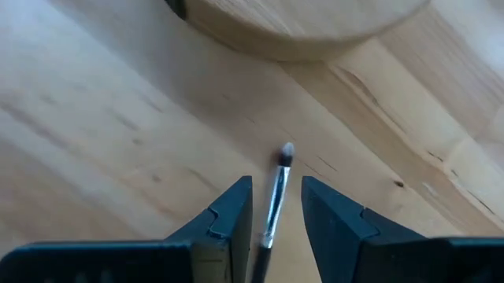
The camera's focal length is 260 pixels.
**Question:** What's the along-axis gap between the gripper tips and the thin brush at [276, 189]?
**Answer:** 11 mm

